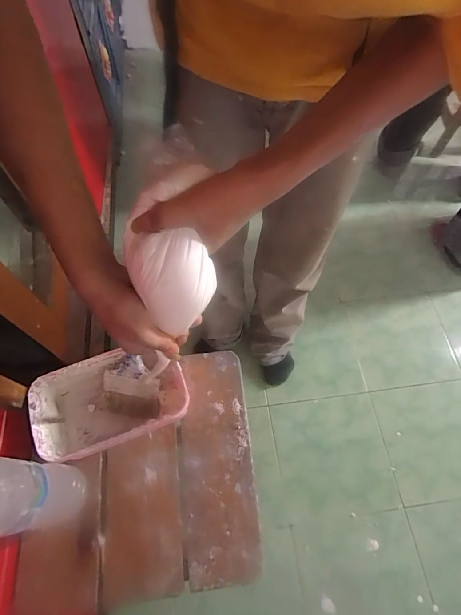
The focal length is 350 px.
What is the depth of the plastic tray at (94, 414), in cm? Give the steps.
Opposite edges: (30, 427), (183, 373)
Physical size ≈ 22.0 cm
Size in the image = √((183 − 30)² + (427 − 373)²) = 162 px
Depth = focal length × physical size ÷ size in the image = 350 × 22.0 ÷ 162 = 47.5 cm
